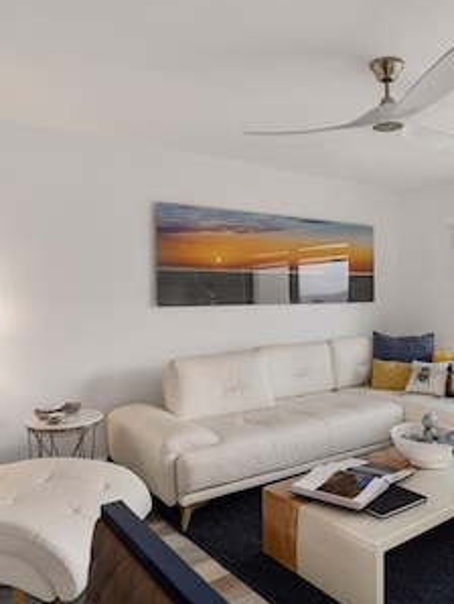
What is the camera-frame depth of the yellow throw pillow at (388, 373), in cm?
420.3
